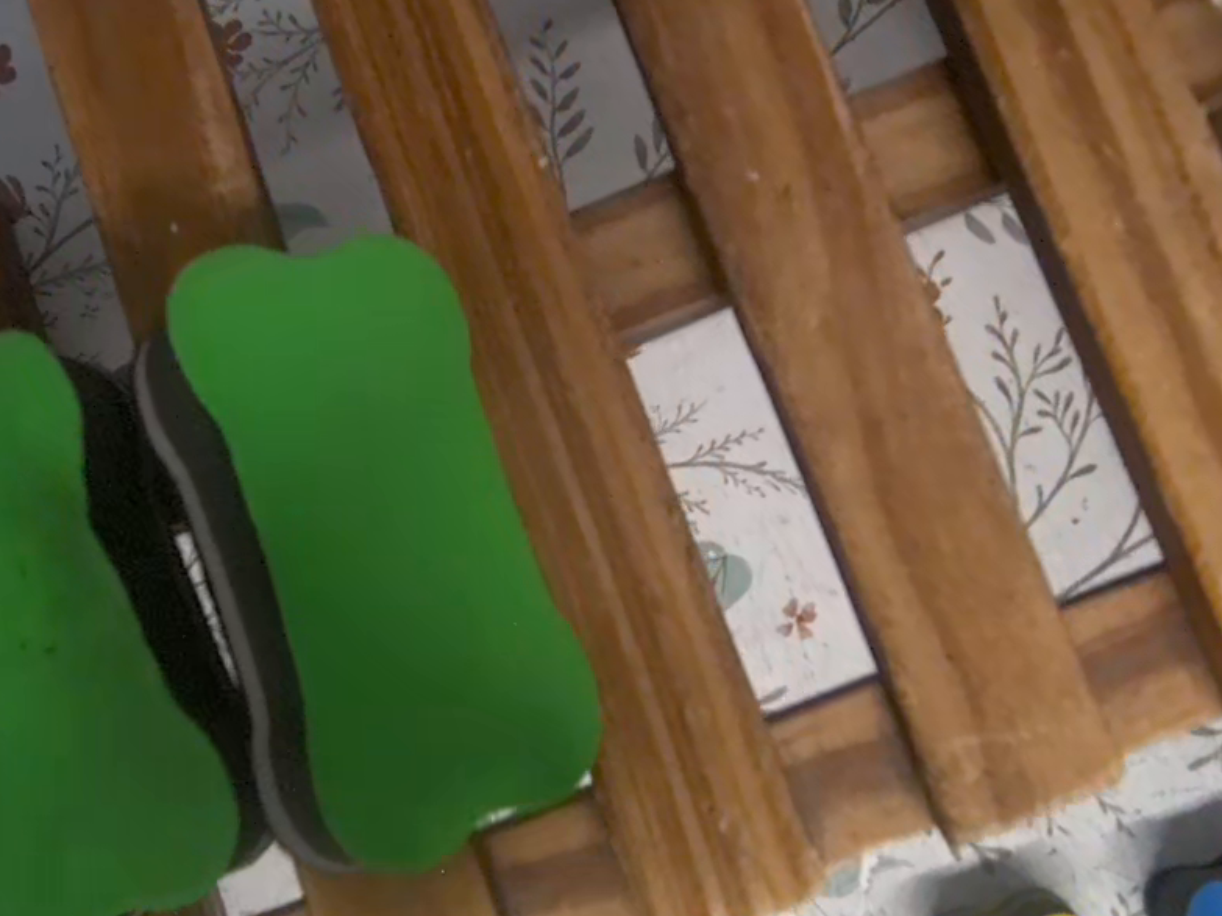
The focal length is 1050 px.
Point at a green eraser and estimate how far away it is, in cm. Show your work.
Location: (314, 418)
Endpoints: (275, 252), (461, 848)
Size in pixels = sqrt((461 - 275)^2 + (848 - 252)^2) = 624 px
True size ≈ 7.1 cm
Distance = focal length * true size / size in pixels = 1050 * 7.1 / 624 = 11.9 cm
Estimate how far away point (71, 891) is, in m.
0.126
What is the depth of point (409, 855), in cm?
12.3
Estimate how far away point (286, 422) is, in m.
0.128
